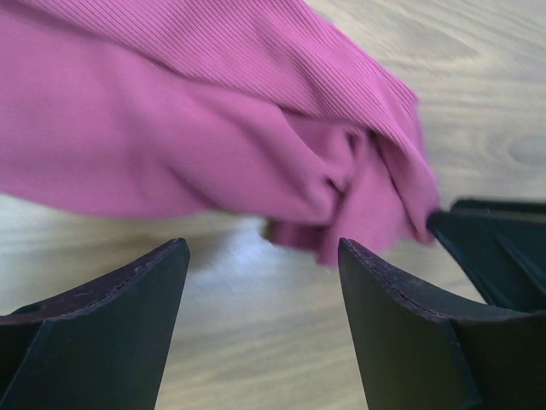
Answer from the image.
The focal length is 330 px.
Prompt: Quick one: is the ribbed cloth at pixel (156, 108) leftward of the tool tip? Return a boolean.
Response: True

Prompt: What's the camera depth reading for the ribbed cloth? A rough figure will do. Say it as you would aloud.
Response: One hundred thirty-three millimetres

